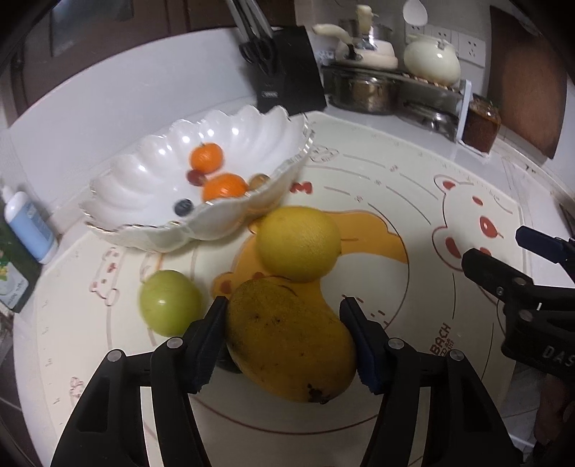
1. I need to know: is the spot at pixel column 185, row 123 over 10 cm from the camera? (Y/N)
Y
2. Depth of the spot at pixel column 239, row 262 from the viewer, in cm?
The camera is 18.7 cm from the spot at pixel column 239, row 262.
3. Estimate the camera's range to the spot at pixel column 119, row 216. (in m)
Its depth is about 0.210 m.
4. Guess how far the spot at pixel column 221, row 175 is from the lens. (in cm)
Roughly 20.1 cm from the viewpoint.
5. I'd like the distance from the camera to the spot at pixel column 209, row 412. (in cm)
Estimated at 10.6 cm.
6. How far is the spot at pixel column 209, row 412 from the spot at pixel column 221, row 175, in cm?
20.0 cm or so.
